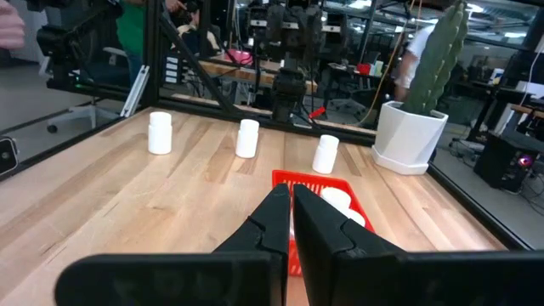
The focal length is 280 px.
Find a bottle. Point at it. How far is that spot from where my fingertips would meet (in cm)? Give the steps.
Where the fingertips would meet: at (297, 198), depth ~ 10.9 cm
Bottle: at (159, 137), depth ~ 49.6 cm
Ahead = object depth - fingertip depth = 49.6 - 10.9 = 38.7 cm
Right of the fingertips ~ -21.0 cm
Down from the fingertips ~ -4.4 cm
Distance = sqrt(ahead**2 + right**2 + down**2) = sqrt(38.7**2 + (-21.0)**2 + (-4.4)**2) = 44.2 cm
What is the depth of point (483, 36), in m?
3.931
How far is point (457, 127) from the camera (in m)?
3.897
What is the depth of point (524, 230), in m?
2.172
